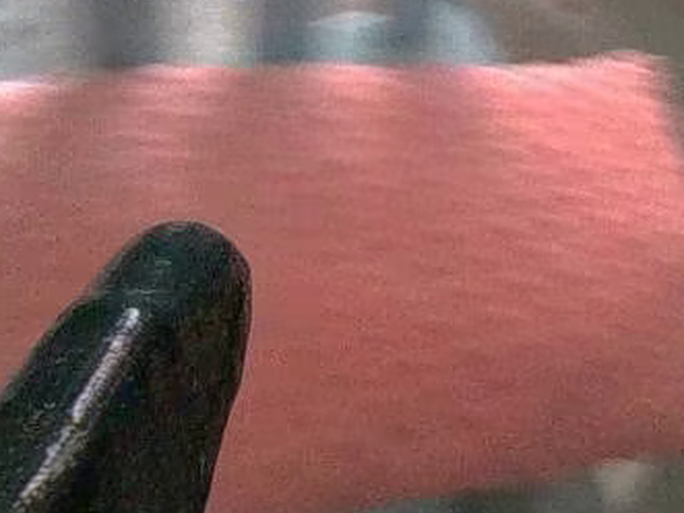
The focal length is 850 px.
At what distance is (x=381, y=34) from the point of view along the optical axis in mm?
536

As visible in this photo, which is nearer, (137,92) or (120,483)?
(120,483)

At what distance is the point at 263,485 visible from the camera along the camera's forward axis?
347 mm

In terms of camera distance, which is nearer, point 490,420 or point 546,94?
point 490,420

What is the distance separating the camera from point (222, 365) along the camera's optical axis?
3.65 inches

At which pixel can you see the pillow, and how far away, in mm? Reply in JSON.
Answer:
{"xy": [308, 259], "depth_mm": 367}

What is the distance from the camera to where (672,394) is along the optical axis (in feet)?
1.33

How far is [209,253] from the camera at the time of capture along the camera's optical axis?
9.2 cm

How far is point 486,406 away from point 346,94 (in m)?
0.17

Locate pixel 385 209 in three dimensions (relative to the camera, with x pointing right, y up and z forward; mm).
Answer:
(20, 21, 381)

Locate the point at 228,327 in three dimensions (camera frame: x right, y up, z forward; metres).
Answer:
(-0.012, -0.008, 0.094)

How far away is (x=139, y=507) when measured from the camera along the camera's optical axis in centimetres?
7.4

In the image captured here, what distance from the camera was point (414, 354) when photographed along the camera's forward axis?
361 millimetres

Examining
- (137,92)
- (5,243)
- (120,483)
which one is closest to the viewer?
(120,483)

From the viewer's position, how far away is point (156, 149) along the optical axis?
1.260 ft

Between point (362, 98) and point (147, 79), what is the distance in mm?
102

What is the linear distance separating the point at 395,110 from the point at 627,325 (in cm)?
15.4

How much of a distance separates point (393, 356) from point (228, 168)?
0.11 meters
